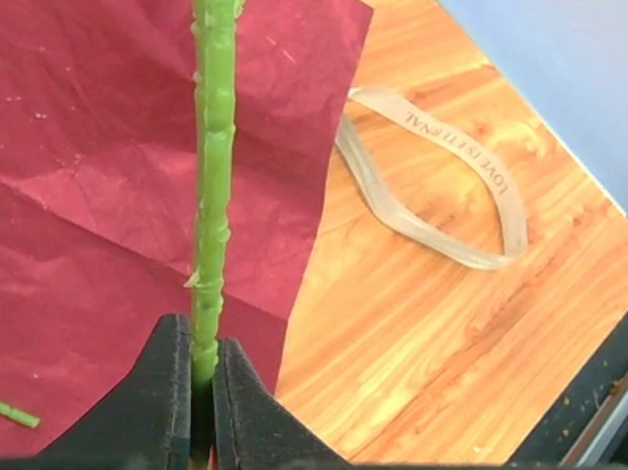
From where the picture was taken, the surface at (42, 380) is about 32 cm away.
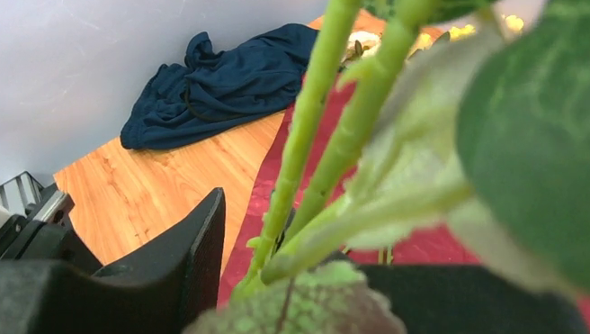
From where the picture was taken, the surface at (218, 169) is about 58 cm away.
